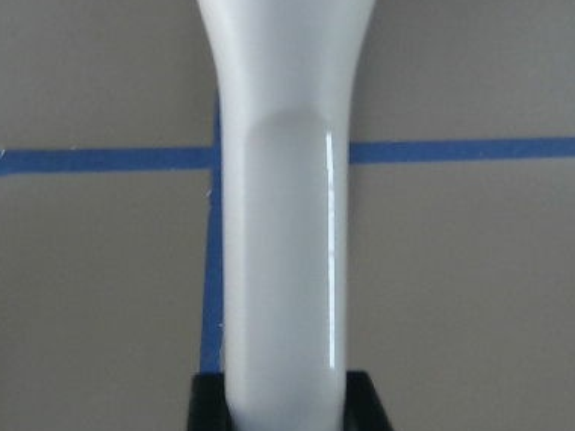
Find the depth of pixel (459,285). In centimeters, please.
about 35.6cm
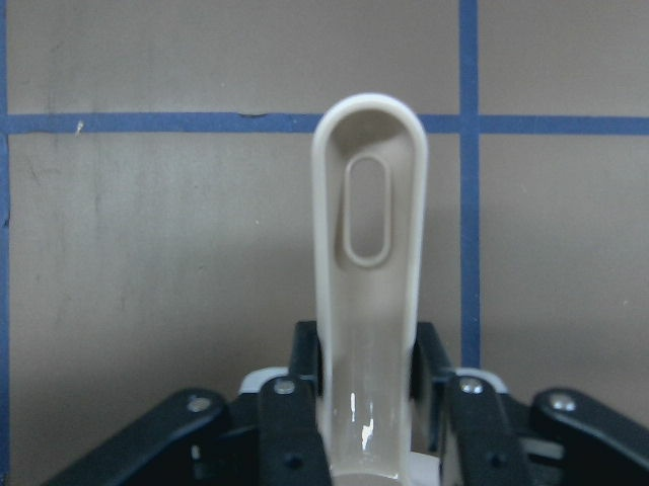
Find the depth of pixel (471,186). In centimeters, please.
about 23.8cm
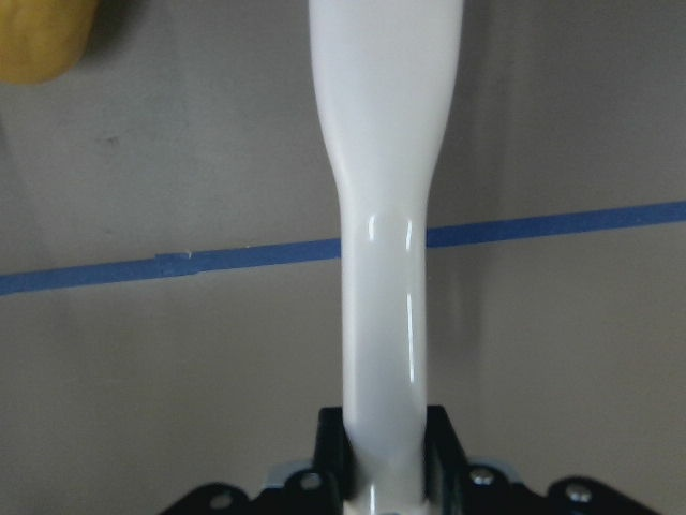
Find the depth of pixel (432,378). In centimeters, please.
about 25.9cm
